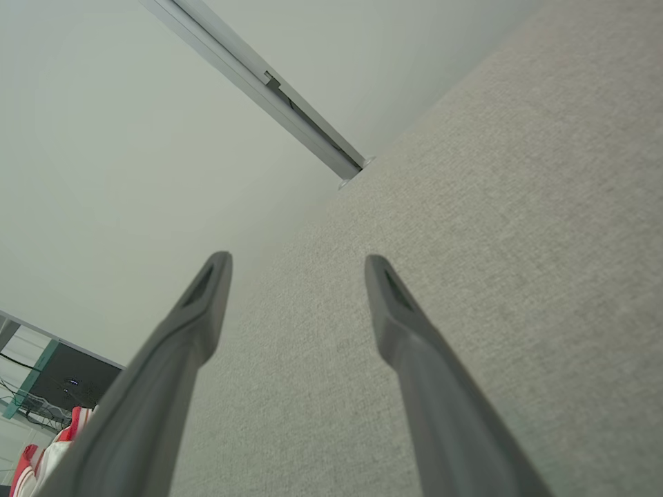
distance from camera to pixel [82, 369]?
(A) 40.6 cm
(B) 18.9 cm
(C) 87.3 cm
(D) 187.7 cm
(D) 187.7 cm
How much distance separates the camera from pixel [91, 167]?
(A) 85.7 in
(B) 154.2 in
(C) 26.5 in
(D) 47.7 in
(C) 26.5 in
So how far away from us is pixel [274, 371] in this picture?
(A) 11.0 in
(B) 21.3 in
(A) 11.0 in
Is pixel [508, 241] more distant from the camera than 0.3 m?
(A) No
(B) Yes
(A) No
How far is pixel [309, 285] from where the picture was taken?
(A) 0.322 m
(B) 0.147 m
(A) 0.322 m
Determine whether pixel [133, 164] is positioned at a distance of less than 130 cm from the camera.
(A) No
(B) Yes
(B) Yes
